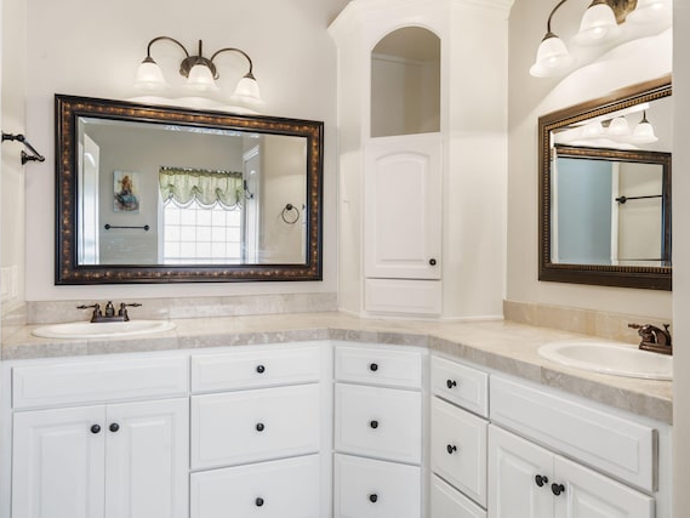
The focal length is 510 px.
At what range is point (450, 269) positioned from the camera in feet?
7.97

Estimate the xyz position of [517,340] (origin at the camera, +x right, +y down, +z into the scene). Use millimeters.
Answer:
(659, 311, 1967)

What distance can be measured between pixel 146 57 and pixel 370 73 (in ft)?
3.55

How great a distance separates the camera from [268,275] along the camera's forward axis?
2.68m

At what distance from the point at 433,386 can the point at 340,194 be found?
1196mm

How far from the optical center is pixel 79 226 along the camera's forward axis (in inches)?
91.7

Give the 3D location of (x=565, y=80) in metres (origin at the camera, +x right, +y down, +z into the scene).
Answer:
(0.94, -0.76, 2.19)

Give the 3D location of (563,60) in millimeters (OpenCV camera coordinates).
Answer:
(869, -792, 2046)

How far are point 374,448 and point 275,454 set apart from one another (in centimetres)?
41

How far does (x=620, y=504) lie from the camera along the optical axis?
4.13 ft

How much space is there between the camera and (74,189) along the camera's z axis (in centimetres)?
232

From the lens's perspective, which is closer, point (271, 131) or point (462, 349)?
point (462, 349)

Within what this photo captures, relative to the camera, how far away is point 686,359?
109 centimetres

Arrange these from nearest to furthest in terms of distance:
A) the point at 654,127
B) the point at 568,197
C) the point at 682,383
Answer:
the point at 682,383, the point at 654,127, the point at 568,197

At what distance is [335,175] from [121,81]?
1141 mm

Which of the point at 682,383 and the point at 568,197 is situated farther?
the point at 568,197

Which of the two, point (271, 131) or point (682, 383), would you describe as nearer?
point (682, 383)

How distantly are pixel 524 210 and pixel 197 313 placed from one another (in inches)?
65.2

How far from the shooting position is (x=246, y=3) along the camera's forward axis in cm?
266

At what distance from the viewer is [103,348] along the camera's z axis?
189 cm

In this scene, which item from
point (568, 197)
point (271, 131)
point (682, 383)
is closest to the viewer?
point (682, 383)

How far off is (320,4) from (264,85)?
57cm

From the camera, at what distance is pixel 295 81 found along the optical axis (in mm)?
2755
